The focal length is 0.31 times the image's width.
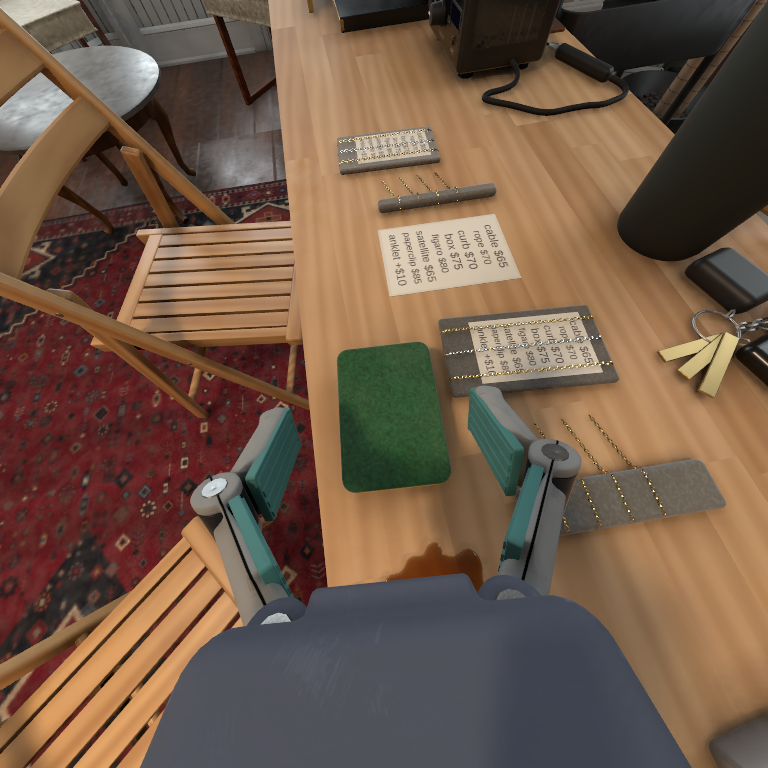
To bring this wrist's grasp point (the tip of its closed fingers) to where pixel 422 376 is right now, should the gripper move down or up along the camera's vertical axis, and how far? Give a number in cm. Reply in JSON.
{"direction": "up", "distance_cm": 2.4}

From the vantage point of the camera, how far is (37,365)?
1127 mm

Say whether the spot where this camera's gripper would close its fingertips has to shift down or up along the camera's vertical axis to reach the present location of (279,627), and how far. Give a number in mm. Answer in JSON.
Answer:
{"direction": "down", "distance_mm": 23}

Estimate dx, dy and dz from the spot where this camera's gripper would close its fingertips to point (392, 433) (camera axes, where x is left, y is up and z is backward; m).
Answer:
(-0.006, -0.012, -0.036)

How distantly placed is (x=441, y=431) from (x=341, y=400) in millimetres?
66

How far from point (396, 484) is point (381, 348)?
9.0cm

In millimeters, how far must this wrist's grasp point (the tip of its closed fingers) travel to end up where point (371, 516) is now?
84

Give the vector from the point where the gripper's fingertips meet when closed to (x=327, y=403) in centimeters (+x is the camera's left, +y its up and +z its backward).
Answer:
(4.3, 0.3, -7.9)

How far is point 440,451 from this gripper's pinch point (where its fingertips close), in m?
0.05

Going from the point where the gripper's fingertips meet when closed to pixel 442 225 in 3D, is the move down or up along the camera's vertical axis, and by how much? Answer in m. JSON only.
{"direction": "up", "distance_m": 0.178}

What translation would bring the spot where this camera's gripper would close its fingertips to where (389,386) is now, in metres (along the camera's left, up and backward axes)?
(-0.004, 0.017, -0.047)

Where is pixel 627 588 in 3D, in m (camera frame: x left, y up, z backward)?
(-0.143, -0.120, -0.163)

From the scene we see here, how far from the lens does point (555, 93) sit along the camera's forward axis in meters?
0.36

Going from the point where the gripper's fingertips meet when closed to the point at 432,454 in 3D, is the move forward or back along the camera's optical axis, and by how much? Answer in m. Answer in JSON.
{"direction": "forward", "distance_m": 0.030}

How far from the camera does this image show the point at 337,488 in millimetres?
191

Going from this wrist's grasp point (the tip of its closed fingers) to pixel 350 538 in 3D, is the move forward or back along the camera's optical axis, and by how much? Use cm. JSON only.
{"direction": "forward", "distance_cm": 4.4}

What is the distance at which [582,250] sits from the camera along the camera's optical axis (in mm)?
259

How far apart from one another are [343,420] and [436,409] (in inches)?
2.33

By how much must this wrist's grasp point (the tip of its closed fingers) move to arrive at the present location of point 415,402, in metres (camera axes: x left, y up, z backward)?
(-0.021, 0.007, -0.042)

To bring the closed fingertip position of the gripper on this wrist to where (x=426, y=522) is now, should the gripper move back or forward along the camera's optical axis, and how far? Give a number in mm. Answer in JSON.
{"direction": "forward", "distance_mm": 45}
